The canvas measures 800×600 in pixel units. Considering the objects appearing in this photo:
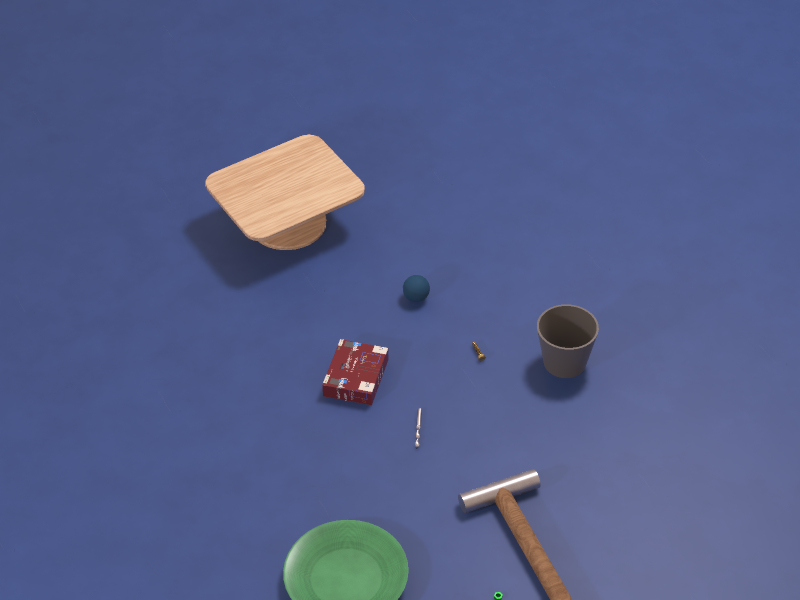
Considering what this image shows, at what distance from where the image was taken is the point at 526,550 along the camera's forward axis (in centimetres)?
220.1

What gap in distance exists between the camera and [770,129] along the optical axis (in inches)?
110.59

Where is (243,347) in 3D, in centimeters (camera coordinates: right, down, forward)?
(-23.0, 7.0, 248.5)

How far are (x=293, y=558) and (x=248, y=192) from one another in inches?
25.40

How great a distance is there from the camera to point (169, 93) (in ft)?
9.514

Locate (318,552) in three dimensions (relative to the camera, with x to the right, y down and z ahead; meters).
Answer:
(-0.107, 0.331, 2.218)

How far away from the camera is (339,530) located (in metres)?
2.233

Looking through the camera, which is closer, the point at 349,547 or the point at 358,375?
the point at 349,547

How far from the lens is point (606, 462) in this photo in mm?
2325

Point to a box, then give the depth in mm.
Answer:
(355, 372), 2413 mm

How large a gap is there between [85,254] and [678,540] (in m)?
1.020

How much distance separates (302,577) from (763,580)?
59.6 cm

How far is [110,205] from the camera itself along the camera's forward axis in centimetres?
270.5

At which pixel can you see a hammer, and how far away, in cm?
[518, 524], 222.4 cm

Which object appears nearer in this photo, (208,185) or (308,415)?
(308,415)

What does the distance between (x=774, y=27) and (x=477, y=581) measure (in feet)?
4.273

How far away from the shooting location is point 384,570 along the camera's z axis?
86.55 inches

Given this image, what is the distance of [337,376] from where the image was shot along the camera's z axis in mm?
2408

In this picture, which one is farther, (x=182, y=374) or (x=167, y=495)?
(x=182, y=374)
